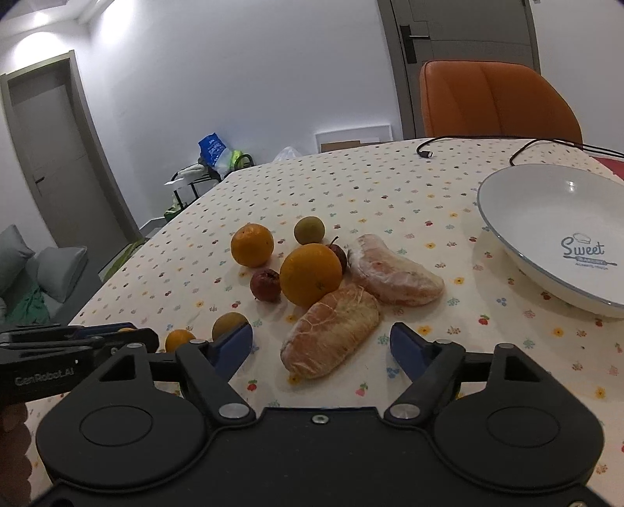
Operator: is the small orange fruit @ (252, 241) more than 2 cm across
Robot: yes
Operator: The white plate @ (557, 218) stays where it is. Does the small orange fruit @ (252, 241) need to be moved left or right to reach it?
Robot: right
